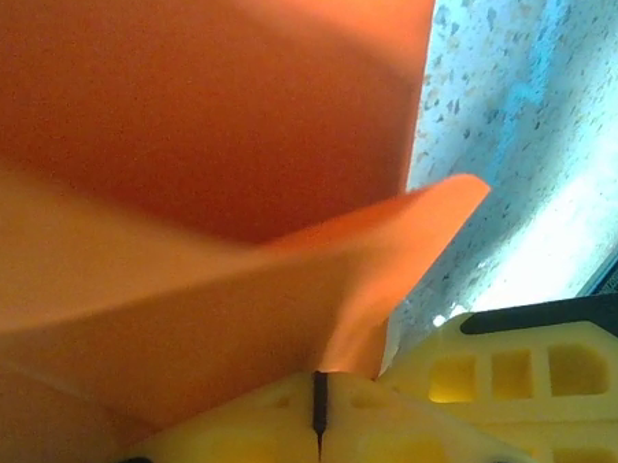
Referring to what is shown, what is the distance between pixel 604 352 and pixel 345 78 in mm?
73

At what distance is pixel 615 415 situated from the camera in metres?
0.090

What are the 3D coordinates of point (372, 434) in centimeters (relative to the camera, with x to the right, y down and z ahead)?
(0.8, 2.6, 7.0)

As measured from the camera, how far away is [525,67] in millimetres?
101

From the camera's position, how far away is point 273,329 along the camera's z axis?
0.077 m

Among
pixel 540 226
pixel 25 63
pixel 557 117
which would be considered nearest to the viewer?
pixel 25 63

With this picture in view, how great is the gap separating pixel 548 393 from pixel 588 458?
12mm

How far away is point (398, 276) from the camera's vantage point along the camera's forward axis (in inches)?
4.06

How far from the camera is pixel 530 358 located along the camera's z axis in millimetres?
105

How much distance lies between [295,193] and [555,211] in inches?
5.35

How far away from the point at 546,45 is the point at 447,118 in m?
0.034

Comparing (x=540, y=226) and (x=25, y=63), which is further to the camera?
(x=540, y=226)

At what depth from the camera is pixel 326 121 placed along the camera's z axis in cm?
6.4

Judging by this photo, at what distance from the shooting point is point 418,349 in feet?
0.388

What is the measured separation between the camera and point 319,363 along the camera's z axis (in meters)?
0.094

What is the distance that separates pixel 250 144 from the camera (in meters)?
0.057

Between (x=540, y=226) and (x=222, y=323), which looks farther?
(x=540, y=226)

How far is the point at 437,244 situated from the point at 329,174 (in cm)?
4.9

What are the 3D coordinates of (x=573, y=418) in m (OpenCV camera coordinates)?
(0.046, 0.032, 0.093)

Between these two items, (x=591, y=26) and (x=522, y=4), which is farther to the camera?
(x=591, y=26)

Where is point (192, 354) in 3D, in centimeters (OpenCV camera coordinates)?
(-1.5, 1.5, 6.7)

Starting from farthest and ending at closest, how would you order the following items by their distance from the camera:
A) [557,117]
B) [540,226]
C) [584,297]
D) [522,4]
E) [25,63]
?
[540,226], [557,117], [584,297], [522,4], [25,63]

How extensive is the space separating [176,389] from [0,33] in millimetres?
47
